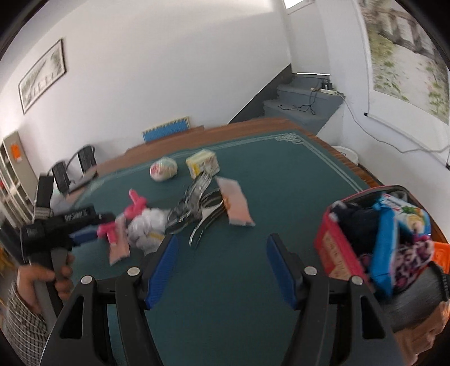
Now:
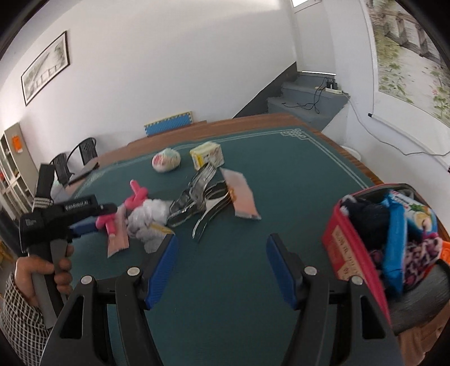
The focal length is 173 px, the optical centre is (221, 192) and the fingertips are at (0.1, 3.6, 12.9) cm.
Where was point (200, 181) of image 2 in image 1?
[196, 190]
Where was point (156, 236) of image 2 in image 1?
[155, 245]
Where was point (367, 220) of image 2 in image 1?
[357, 225]
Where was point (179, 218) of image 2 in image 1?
[177, 226]
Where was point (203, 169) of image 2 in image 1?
[198, 178]
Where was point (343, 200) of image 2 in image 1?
[333, 206]
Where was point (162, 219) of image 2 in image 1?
[160, 228]
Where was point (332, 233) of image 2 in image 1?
[322, 238]
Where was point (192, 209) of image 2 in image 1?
[189, 218]
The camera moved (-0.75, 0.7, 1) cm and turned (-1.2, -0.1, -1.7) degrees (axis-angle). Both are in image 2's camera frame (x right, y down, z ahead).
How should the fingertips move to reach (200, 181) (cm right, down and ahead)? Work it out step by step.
Match in image 1: (196, 190)
Lens distortion: small
Without the rotation = (196, 190) rotated by (1.2, 0.1, 1.7) degrees = (196, 186)
Parallax in y = 186 - 181 = 5 px, too small to triangulate
Estimated depth ≈ 27.0 cm
Right of the camera = (x - centre x) · depth / focal length = (200 - 221) · 27.0 / 173 = -3.3 cm
Down from the camera = (y - centre y) · depth / focal length = (181 - 192) · 27.0 / 173 = -1.7 cm
From the fingertips = (right, down, depth) - fingertips = (-3.3, -1.7, 27.0) - (0.1, 3.6, 12.9) = (-3.4, -5.3, 14.1) cm
If I closed now, would that point be between the fingertips? no
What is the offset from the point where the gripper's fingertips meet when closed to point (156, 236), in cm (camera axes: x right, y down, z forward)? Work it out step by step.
Match in image 1: (155, 245)
Lens distortion: small
Without the rotation = (155, 245) rotated by (1.2, 0.1, 1.7) degrees = (154, 239)
Parallax in y = 239 - 236 = 3 px, too small to triangulate
Estimated depth ≈ 20.6 cm
Right of the camera ≈ -8.3 cm
Down from the camera ≈ 5.7 cm
From the fingertips = (right, down, depth) - fingertips = (-8.3, 5.7, 20.6) - (0.1, 3.6, 12.9) = (-8.4, 2.1, 7.7) cm
If I closed now, would that point be between the fingertips? no
